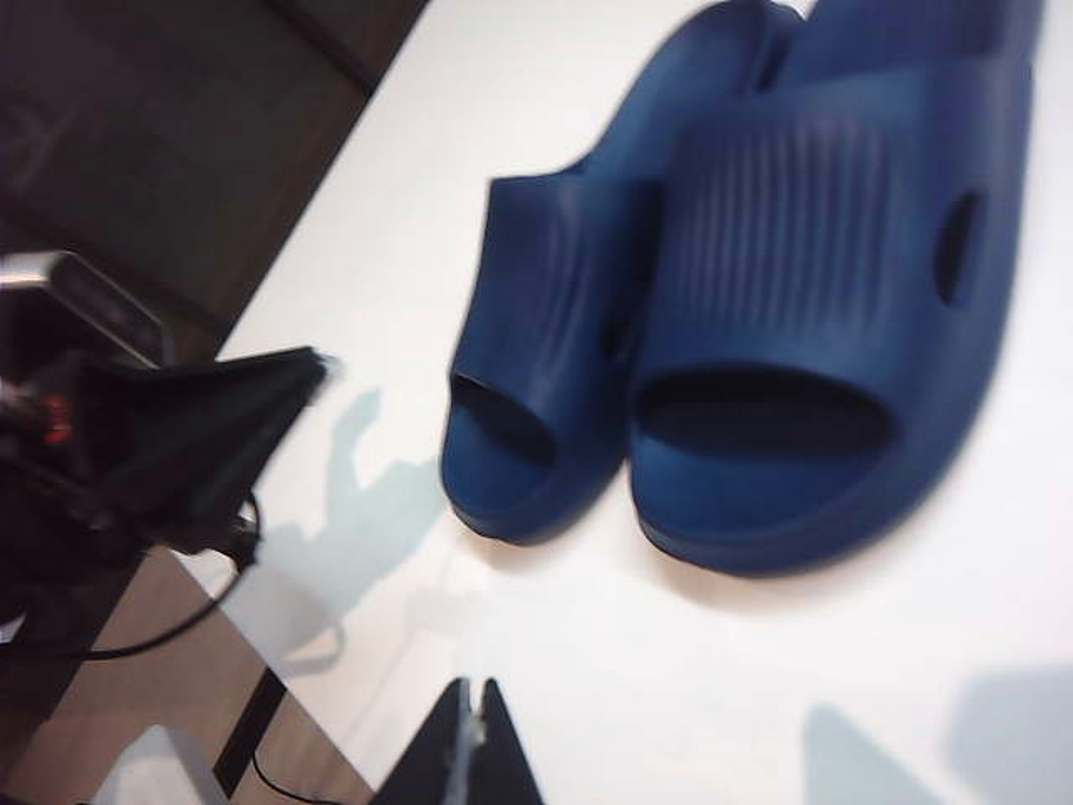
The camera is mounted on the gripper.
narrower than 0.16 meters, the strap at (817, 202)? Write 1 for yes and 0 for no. 1
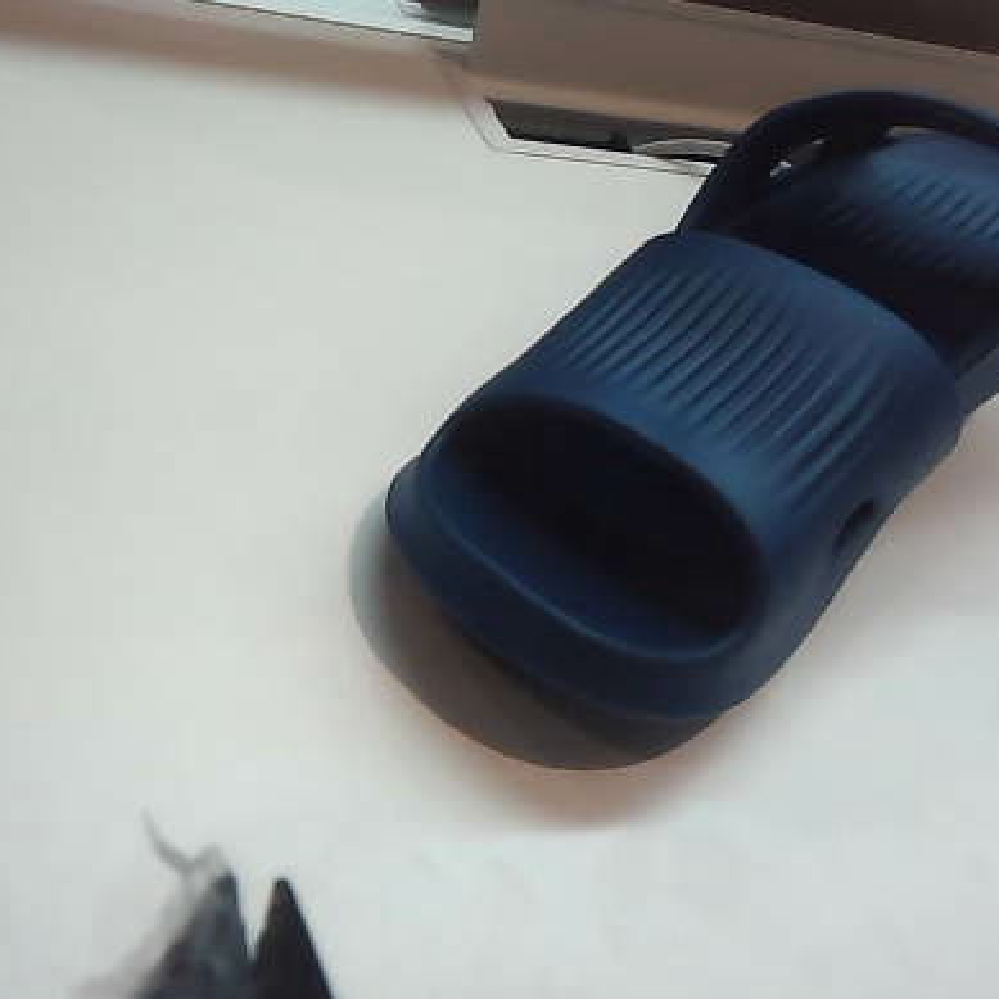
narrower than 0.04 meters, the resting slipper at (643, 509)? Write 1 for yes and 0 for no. 0
